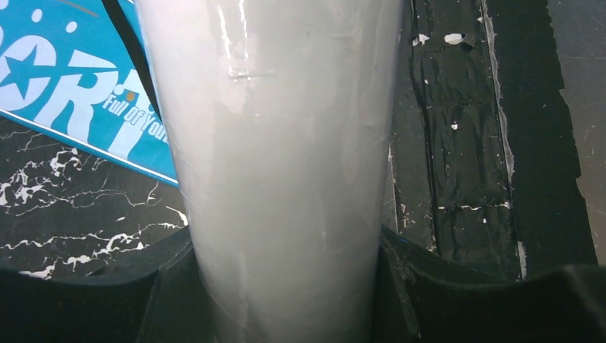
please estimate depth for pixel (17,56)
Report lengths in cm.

39.4 centimeters.

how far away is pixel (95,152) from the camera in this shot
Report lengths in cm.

Approximately 34.4 centimeters.

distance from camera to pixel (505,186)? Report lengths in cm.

28.3 centimeters, roughly.

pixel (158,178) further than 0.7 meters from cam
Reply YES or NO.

NO.

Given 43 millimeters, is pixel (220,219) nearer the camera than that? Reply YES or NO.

NO.

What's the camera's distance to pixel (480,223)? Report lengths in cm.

Its depth is about 28.3 centimeters.

